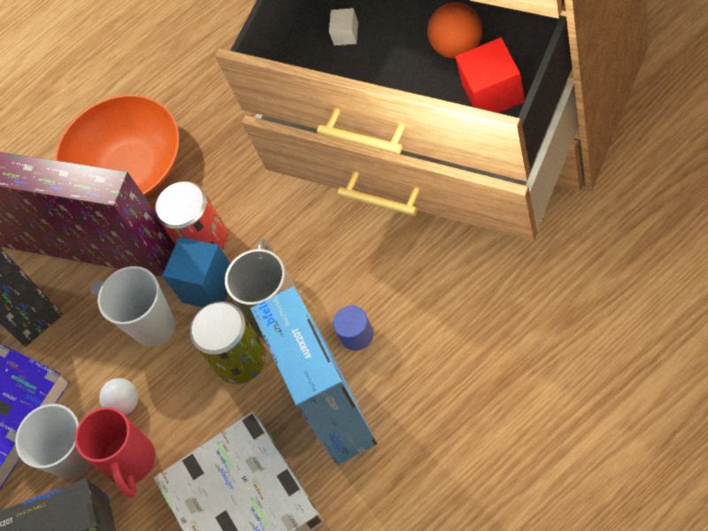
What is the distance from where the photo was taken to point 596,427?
5.366ft

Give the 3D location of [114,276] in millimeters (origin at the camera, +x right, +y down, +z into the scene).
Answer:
(-322, 15, 1767)

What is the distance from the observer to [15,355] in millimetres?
1826

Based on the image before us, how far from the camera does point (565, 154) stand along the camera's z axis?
1.653 metres

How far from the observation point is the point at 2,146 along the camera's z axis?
204.4 cm

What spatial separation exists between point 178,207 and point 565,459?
615 millimetres

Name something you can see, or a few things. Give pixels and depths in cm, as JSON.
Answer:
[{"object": "ball", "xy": [455, 29], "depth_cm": 155.4}]

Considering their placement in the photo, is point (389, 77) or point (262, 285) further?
point (262, 285)

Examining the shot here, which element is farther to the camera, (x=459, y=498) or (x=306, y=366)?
(x=459, y=498)

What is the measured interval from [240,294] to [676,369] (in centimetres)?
57.8

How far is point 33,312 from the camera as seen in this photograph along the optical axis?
1829 millimetres

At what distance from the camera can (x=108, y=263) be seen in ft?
6.184

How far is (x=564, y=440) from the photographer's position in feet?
5.371

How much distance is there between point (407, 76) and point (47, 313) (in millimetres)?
628

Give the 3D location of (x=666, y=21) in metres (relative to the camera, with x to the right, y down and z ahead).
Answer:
(0.450, -0.350, 1.889)

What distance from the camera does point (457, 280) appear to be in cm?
177.0

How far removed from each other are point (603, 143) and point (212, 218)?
0.541m

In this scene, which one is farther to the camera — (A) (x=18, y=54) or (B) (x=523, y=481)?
(A) (x=18, y=54)
